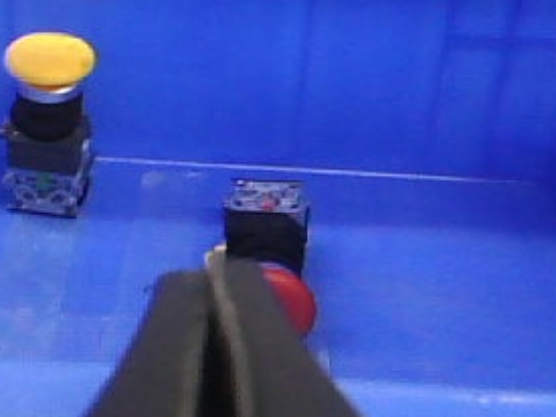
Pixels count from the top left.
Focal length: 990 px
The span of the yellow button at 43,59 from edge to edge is 4 cm.
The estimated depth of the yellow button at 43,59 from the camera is 43 cm.
